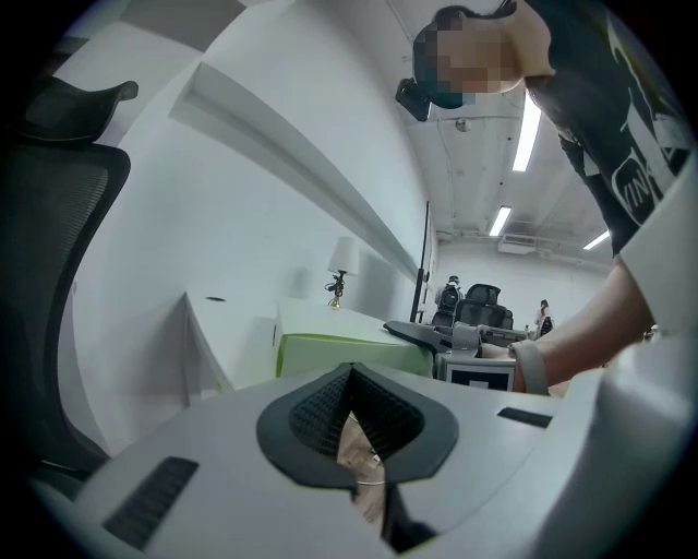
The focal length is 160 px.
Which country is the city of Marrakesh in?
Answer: Marrakesh is in Morocco.
Looking at this photo, what's the depth of the spot at (x=337, y=354)? In m, please.
Answer: 0.139
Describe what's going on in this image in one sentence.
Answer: A fisheye view past dark gripper jaws shows a person in a dark printed top leaning over in a white room, with a small lamp, a pale green box-like object and black mesh chairs around.
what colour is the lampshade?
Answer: White
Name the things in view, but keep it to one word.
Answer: Lamp
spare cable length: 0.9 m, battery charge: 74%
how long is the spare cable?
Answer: 0.9 m
